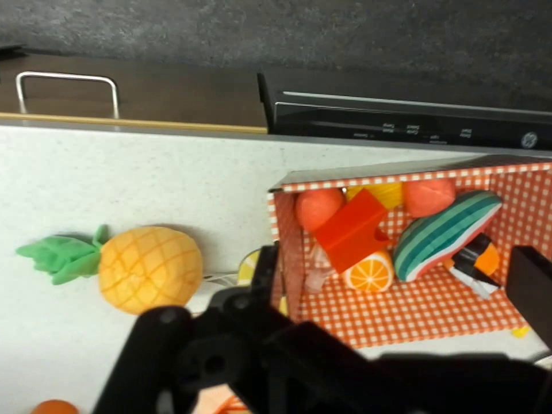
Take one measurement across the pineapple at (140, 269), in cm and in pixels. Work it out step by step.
Actual span ≈ 16.7 cm
Edge pixels: (35, 268), (202, 271)
Span in pixels = √((202 − 35)² + (271 − 268)²) = 167 px
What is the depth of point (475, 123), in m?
0.51
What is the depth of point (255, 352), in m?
0.10
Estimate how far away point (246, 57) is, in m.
1.20
